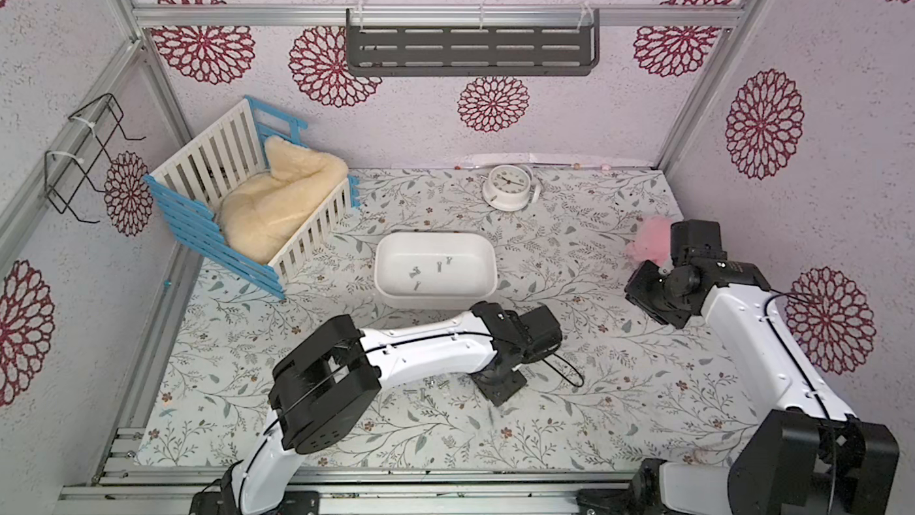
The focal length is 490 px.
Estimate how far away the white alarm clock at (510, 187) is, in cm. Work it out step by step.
Endpoints: (481, 187), (539, 187)
True span: about 13.7 cm
Span in the image = 539 - 481 = 58 px
Depth = focal length * true span / span in the image = 490 * 13.7 / 58 = 115.7 cm
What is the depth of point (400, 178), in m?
1.23
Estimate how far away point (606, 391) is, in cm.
88.5
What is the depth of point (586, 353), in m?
0.93
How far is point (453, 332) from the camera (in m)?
0.57
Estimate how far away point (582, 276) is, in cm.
104.2
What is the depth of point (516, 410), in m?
0.86
